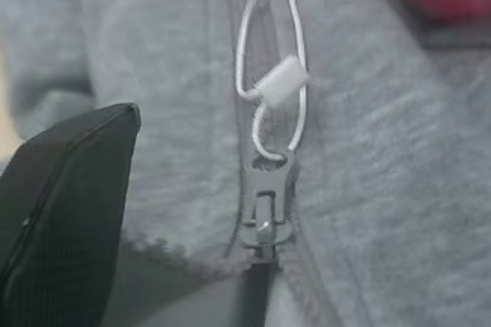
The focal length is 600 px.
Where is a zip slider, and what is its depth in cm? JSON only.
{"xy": [264, 228], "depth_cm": 11.1}
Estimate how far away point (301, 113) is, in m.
0.131
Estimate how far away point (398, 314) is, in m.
0.102
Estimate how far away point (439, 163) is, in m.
0.119
